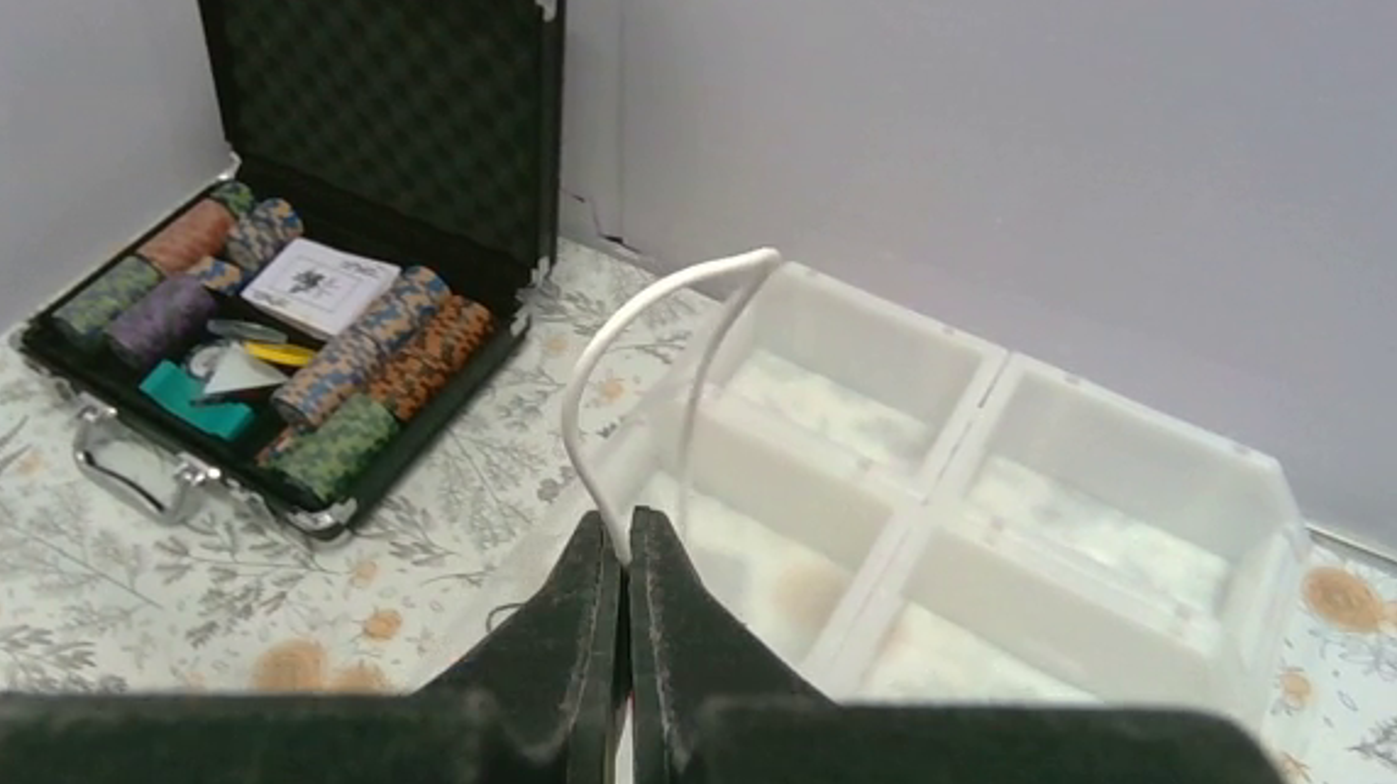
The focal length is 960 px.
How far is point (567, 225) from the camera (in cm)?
73.4
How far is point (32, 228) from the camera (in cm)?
74.6
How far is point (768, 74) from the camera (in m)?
0.552
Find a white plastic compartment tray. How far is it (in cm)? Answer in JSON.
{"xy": [1141, 506], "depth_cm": 54.5}
